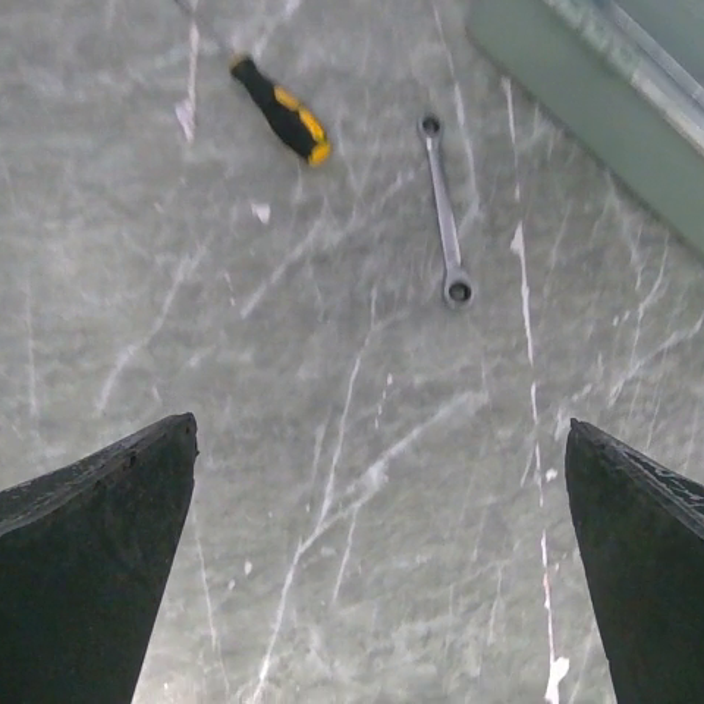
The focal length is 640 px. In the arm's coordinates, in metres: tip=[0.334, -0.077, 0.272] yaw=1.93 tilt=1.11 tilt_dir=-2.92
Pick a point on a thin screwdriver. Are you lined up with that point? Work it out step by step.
Thin screwdriver: at (295, 125)
Going straight down, the gripper lands at: (290, 466)
Offset right in the image: about -0.010 m
Offset up in the image: about 0.211 m
Image right, in the arm's axes = (cos(yaw), sin(yaw)) = (cos(1.93), sin(1.93)) = (-0.352, 0.936)
Image up, in the arm's axes = (-sin(yaw), cos(yaw)) = (-0.936, -0.352)
Move = offset right * image right + offset up * image up = -0.010 * (-0.352, 0.936) + 0.211 * (-0.936, -0.352) = (-0.194, -0.084) m
Target = tip + move = (0.334, -0.077) + (-0.194, -0.084) = (0.140, -0.161) m
Length of the move = sqrt((-0.194)^2 + (-0.084)^2) = 0.211 m
Lined up (within 0.02 m)? 0.211 >= 0.02, so no
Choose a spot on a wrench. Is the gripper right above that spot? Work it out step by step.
Wrench: at (455, 286)
Going straight down, the gripper lands at: (290, 466)
Offset right in the image: about 0.105 m
Offset up in the image: about 0.122 m
Image right, in the arm's axes = (cos(yaw), sin(yaw)) = (cos(1.93), sin(1.93)) = (-0.352, 0.936)
Image up, in the arm's axes = (-sin(yaw), cos(yaw)) = (-0.936, -0.352)
Move = offset right * image right + offset up * image up = 0.105 * (-0.352, 0.936) + 0.122 * (-0.936, -0.352) = (-0.151, 0.055) m
Target = tip + move = (0.334, -0.077) + (-0.151, 0.055) = (0.183, -0.022) m
Length of the move = sqrt((-0.151)^2 + 0.055^2) = 0.161 m
Lined up (within 0.02 m)? 0.161 >= 0.02, so no
